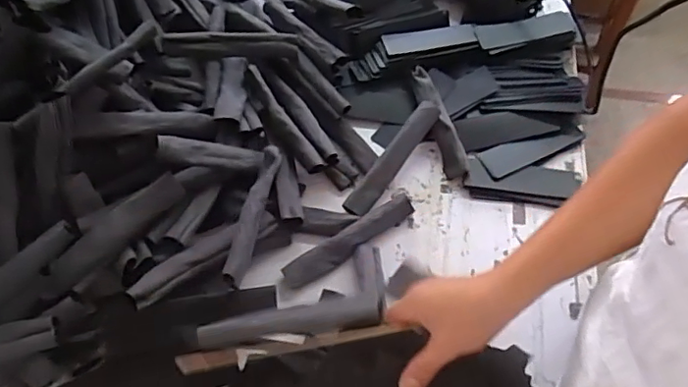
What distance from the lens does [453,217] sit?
74.2 cm

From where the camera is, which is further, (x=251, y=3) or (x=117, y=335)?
(x=251, y=3)

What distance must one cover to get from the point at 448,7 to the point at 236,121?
424 mm

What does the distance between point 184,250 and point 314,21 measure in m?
0.42

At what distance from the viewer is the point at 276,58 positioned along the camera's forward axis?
82.8cm

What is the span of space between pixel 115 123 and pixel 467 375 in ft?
1.63

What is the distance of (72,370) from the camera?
0.65m

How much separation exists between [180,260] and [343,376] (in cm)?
25.5

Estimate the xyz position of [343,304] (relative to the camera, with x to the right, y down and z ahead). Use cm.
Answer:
(0.0, 10.6, 54.1)

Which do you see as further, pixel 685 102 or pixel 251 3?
pixel 251 3

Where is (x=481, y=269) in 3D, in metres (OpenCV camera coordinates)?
(0.175, 0.095, 0.703)

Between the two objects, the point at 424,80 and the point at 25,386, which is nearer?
the point at 25,386

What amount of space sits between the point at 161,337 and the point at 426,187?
1.252 ft

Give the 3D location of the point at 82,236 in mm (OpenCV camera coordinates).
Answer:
(-296, 47, 650)

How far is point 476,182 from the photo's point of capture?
0.75 meters

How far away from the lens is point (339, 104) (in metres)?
0.80

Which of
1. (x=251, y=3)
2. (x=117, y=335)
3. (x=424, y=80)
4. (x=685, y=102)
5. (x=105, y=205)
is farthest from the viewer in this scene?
(x=251, y=3)

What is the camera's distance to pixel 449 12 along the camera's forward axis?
35.93 inches

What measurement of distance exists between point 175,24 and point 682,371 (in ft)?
2.54

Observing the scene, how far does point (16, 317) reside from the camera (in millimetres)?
619

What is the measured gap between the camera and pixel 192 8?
853 millimetres

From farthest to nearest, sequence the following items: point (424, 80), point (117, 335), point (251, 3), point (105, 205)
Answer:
point (251, 3)
point (424, 80)
point (105, 205)
point (117, 335)

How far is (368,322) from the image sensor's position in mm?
515
